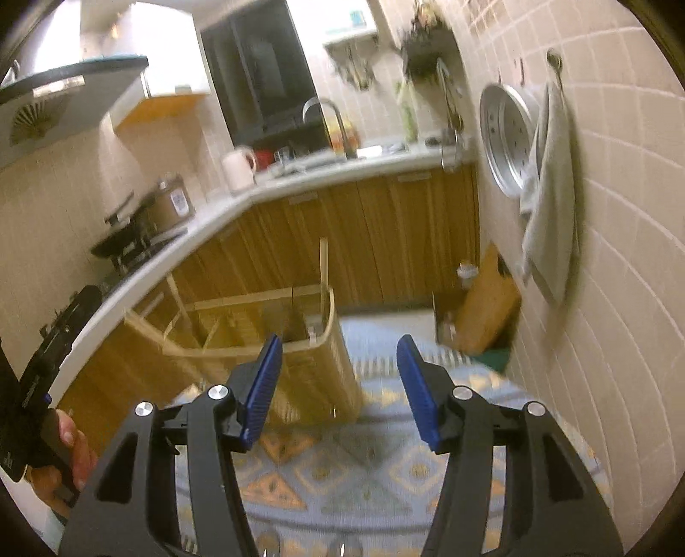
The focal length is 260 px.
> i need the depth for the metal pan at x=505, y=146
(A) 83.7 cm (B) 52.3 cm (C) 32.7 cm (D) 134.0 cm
(B)
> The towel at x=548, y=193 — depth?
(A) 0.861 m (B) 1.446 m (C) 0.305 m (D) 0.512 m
(C)
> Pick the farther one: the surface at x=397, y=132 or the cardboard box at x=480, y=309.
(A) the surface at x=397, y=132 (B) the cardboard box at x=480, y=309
(A)
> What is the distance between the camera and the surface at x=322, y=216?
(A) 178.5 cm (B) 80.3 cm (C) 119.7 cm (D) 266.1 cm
(C)
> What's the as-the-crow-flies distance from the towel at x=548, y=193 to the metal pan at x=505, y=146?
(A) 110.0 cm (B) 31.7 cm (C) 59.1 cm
(B)
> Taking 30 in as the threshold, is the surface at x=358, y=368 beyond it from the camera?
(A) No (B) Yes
(A)
